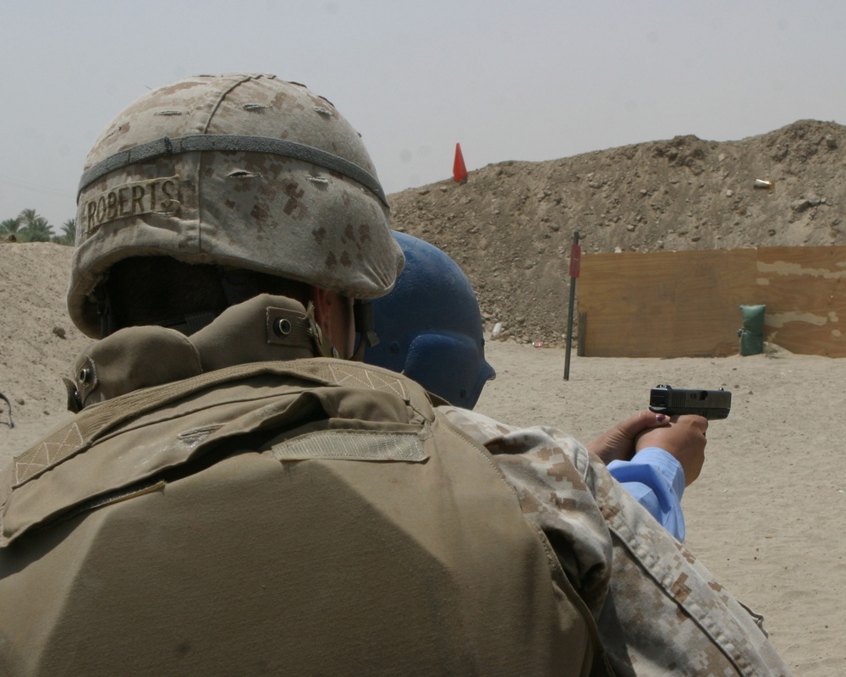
### Quick check: how far is the name tape on helmet located at [129, 202] from the desert camouflage helmet located at [233, 190]? No need to be exact.
~0.08 metres

